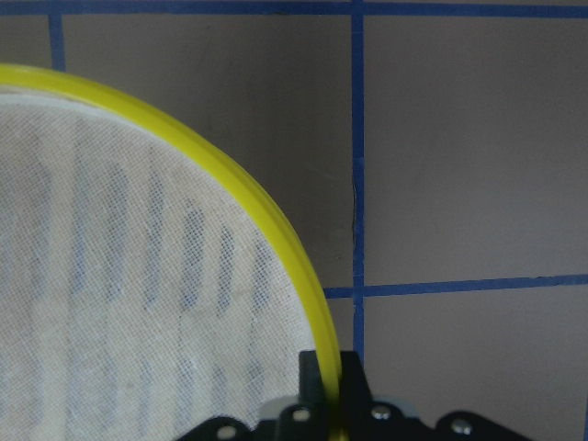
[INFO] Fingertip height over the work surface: 211 mm
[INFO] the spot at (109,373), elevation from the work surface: 196 mm
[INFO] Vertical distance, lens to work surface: 357 mm
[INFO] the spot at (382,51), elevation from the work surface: 0 mm
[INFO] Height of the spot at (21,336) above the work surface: 196 mm
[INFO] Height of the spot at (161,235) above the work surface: 198 mm
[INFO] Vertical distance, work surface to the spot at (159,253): 197 mm
